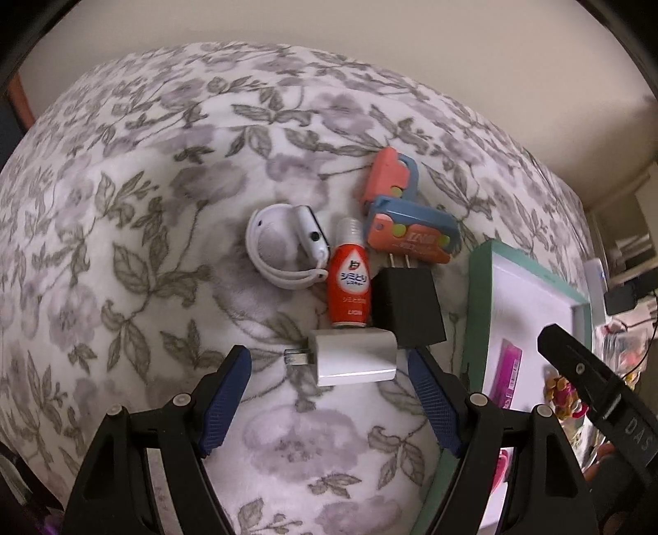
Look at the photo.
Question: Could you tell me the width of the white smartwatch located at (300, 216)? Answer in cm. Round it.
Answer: About 5 centimeters across.

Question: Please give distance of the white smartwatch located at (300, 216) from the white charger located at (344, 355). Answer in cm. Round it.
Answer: Estimated: 9 centimeters.

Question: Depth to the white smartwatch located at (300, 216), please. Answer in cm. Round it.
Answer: The depth is 15 centimeters.

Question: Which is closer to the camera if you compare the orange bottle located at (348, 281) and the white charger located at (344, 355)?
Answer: The white charger is closer.

